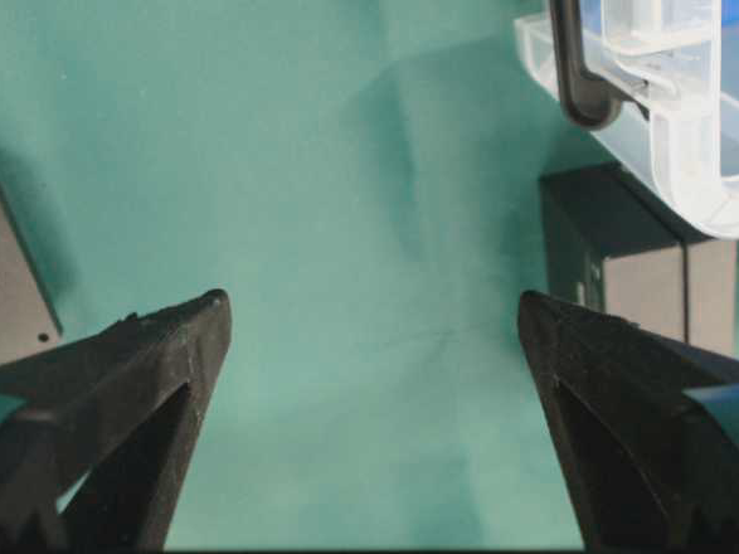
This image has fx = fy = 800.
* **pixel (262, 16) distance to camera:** 33.8cm
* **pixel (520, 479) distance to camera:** 48.3cm
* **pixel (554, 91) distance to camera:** 33.6cm
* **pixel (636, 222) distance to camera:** 33.8cm
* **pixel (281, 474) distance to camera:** 45.9cm
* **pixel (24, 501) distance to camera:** 8.8cm
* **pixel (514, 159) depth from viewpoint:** 38.5cm
